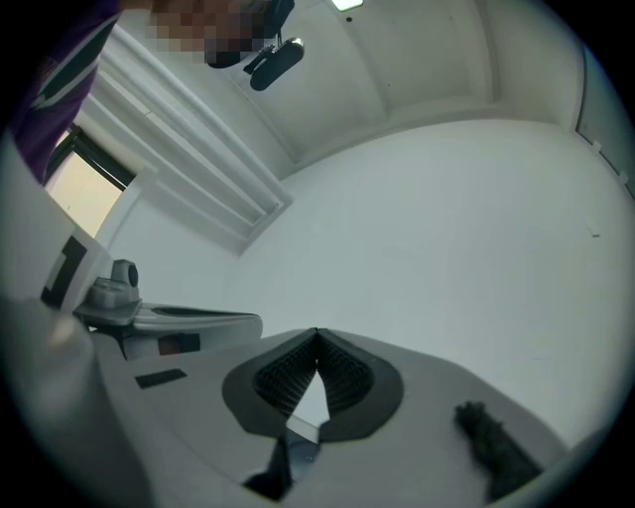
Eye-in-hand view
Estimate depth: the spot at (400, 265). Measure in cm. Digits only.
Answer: 51.6
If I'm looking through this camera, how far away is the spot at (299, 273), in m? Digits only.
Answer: 0.753
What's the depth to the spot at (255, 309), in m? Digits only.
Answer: 0.797
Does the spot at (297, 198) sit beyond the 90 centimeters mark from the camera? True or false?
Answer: True
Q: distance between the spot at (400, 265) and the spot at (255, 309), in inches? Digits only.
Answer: 30.5
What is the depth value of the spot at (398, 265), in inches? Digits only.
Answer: 20.5
